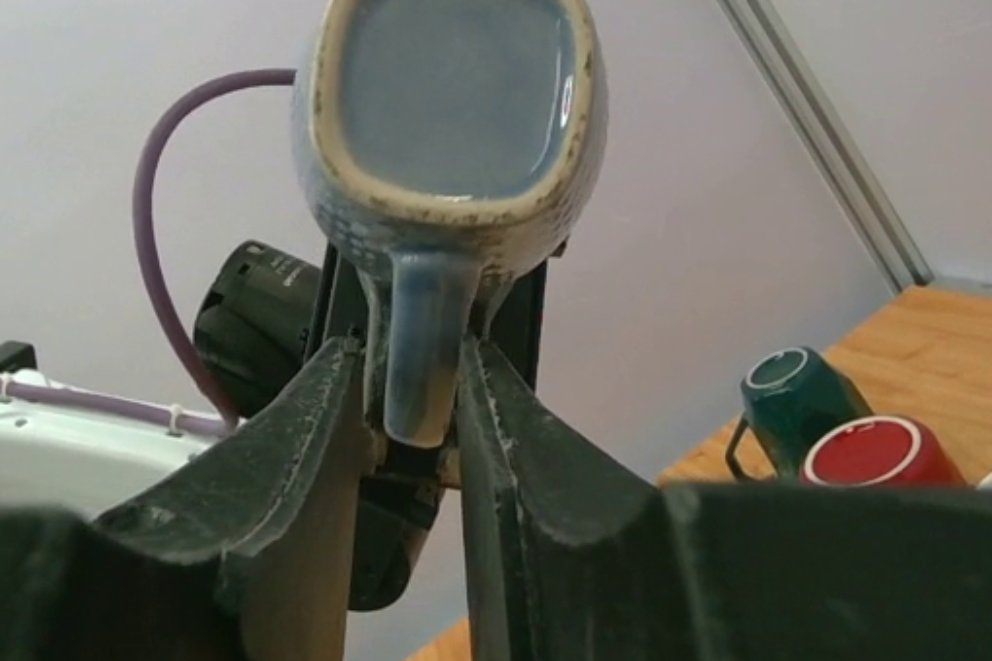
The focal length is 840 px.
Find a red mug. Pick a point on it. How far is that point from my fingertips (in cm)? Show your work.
Where the fingertips would meet: at (378, 355), depth: about 14.9 cm
Red mug: at (882, 452), depth: about 50.0 cm
Forward = object depth - fingertip depth = 50.0 - 14.9 = 35.1 cm
Right of the fingertips: about 29.0 cm
Down from the fingertips: about 10.2 cm
Distance = sqrt(forward^2 + right^2 + down^2) = sqrt(35.1^2 + 29.0^2 + 10.2^2) = 46.7 cm
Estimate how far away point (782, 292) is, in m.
0.86
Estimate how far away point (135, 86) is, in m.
0.77
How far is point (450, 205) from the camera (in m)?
0.12
